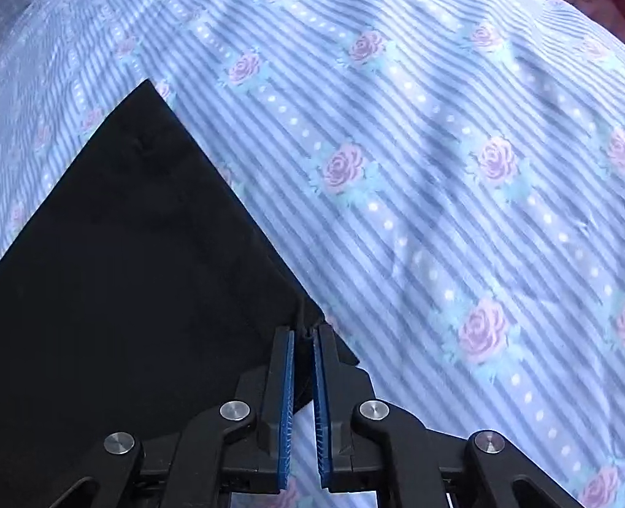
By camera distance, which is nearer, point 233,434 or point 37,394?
point 233,434

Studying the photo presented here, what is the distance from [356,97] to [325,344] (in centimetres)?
9.4

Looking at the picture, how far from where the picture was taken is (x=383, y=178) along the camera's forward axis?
126 mm

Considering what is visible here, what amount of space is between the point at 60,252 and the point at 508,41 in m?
0.24

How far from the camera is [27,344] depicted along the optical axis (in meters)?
0.16

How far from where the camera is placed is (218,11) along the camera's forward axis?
0.19m

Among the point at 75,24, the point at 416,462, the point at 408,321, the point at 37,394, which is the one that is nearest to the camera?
the point at 416,462

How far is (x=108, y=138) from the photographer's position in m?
0.17

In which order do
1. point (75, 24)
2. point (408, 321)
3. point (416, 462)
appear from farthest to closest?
point (75, 24) > point (408, 321) > point (416, 462)

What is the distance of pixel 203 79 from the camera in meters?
0.17

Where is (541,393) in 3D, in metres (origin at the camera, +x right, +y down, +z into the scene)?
(0.069, 0.043, 0.092)

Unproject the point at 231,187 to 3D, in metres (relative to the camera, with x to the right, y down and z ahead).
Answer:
(-0.032, -0.026, 0.145)

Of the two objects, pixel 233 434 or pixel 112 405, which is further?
pixel 112 405

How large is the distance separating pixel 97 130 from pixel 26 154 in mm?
114

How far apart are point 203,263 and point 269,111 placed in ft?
0.23

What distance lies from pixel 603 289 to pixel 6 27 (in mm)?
925

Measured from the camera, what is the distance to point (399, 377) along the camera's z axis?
0.354 feet

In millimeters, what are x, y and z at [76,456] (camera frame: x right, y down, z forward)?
(-113, 103, 137)

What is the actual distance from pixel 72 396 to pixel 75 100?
0.20m

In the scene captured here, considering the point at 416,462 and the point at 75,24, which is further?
the point at 75,24

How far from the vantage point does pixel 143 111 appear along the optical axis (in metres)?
0.17

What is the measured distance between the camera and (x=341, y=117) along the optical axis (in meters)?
0.14

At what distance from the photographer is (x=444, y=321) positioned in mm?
108
